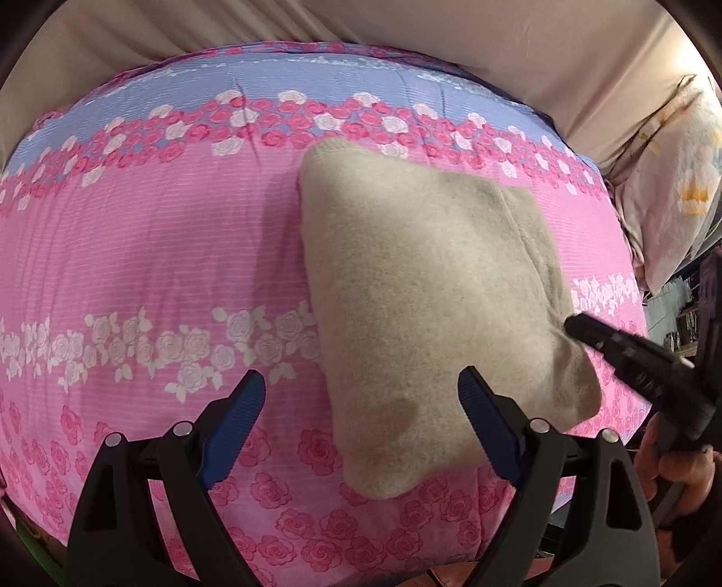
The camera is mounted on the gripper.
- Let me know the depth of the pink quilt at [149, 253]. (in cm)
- 19.5 cm.
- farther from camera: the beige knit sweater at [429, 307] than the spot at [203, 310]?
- No.
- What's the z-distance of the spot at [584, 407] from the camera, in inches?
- 6.4 in.
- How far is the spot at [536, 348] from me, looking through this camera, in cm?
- 17.2 cm.
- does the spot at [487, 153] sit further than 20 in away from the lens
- No.
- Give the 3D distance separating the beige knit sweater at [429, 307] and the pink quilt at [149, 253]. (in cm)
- 23.7 cm.
